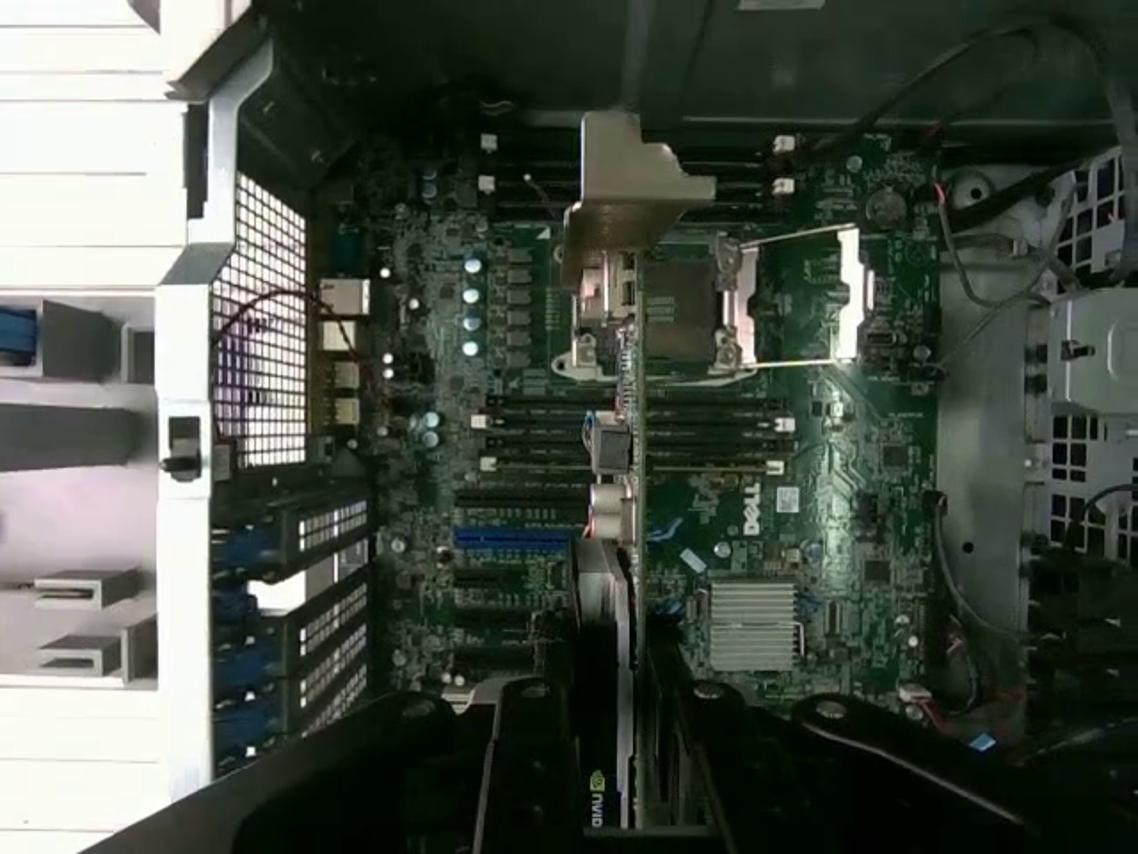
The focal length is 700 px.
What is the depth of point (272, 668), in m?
0.253
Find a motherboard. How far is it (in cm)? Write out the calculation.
Pixel: (765, 351)
Opposite edges: (360, 423), (934, 423)
Apparent size = 934 - 360 = 574 px
Physical size ≈ 29.0 cm
Depth = focal length * physical size / apparent size = 700 * 29.0 / 574 = 35.4 cm
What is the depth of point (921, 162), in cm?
34.8
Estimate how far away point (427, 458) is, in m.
0.360
